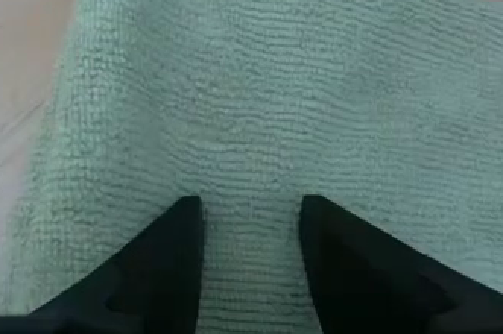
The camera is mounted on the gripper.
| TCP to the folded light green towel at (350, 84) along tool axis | 1.0 in. |
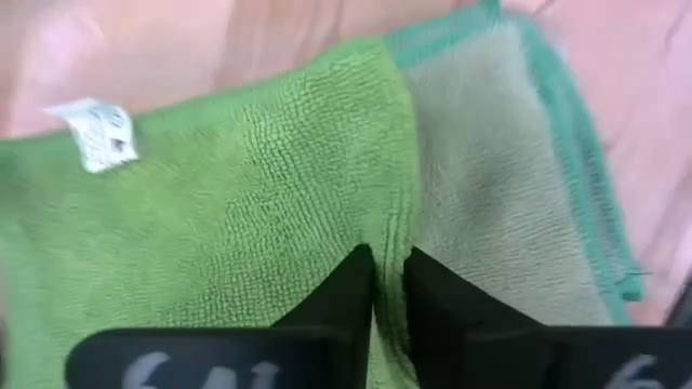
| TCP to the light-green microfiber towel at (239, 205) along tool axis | 1.2 in. |
